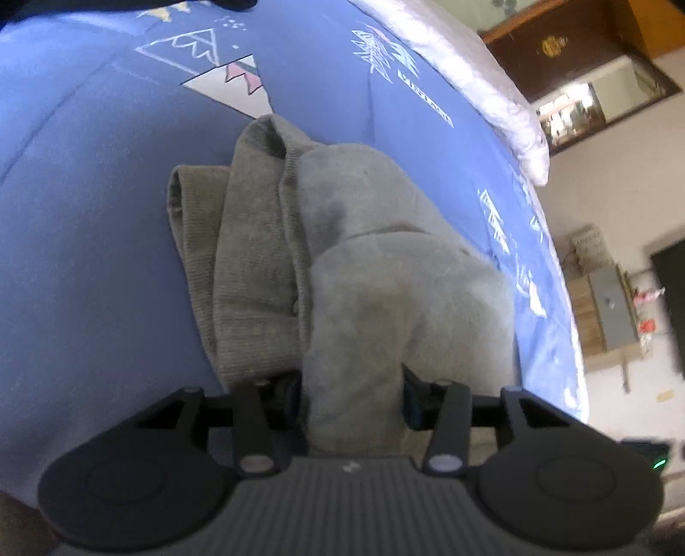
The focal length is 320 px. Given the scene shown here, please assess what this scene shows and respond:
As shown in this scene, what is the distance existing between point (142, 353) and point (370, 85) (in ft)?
1.42

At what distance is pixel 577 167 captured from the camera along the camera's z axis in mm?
1638

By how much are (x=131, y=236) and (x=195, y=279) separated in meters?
0.04

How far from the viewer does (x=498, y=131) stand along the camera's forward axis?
0.88 metres

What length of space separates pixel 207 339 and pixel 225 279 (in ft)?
0.09

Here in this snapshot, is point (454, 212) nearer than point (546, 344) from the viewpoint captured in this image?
Yes

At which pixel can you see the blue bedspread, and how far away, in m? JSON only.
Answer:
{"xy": [86, 256], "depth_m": 0.108}

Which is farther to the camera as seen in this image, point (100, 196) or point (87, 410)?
point (100, 196)

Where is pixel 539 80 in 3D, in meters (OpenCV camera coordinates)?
(1.550, -1.764, 1.835)

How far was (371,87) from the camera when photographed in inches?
14.86

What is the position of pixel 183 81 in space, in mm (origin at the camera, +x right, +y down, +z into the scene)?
(-125, -159, 174)

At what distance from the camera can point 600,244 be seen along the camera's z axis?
55.50 inches

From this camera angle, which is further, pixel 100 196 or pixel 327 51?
pixel 327 51

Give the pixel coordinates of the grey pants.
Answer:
[355,299]

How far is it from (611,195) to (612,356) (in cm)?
104.5

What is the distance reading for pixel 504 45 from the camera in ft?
5.28

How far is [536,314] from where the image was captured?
0.52m

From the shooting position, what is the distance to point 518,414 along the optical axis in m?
0.08

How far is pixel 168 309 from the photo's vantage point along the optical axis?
0.429ft
